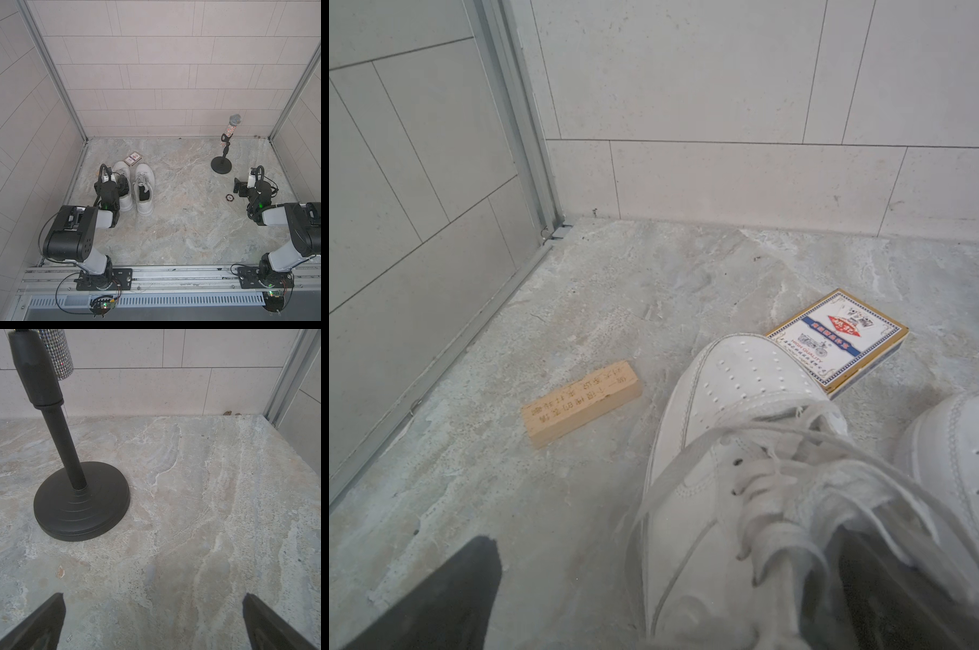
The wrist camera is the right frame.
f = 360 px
Is the separation between the wooden block at column 580, row 401 and the tool tip below 10 cm? -> Nope
depth of the playing-card box at column 837, row 337 -> Roughly 25.4 cm
The playing-card box at column 837, row 337 is on the left or the right of the end effector? -> Right
